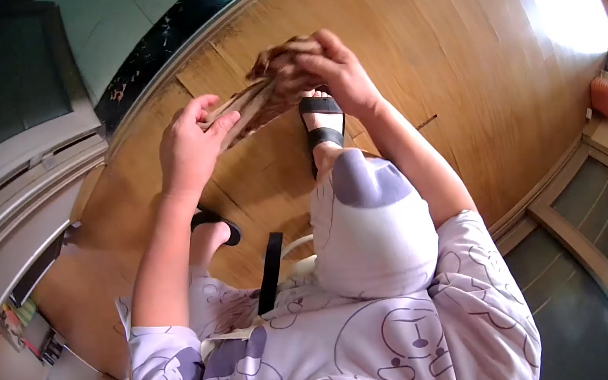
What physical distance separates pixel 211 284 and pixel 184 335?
0.241 meters

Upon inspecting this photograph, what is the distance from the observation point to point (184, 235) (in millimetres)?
255

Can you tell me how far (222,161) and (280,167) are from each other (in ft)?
0.562

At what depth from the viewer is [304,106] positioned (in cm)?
56.7

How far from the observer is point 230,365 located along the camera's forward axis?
0.224 meters

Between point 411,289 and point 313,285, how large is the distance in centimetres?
20.4

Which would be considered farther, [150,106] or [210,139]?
[150,106]

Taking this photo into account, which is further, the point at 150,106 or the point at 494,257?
the point at 150,106

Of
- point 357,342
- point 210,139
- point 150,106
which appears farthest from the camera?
point 150,106

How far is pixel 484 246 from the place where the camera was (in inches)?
8.71

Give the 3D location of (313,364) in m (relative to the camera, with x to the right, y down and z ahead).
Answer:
(0.009, 0.174, 0.197)

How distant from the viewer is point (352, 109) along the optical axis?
11.09 inches

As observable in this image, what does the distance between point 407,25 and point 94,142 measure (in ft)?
3.362

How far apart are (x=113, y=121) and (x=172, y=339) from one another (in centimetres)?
68.6

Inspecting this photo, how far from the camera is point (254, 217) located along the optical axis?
736mm

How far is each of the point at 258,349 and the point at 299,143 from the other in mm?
527

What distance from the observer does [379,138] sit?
296mm

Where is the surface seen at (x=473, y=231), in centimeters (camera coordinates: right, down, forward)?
(20.7, 5.0, 24.2)

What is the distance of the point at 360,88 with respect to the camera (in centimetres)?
25.7

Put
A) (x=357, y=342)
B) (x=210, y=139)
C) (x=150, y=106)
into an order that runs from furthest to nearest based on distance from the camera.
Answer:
(x=150, y=106), (x=210, y=139), (x=357, y=342)

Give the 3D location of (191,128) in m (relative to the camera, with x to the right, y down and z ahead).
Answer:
(-0.124, -0.068, 0.241)

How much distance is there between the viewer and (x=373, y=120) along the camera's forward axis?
0.931 feet
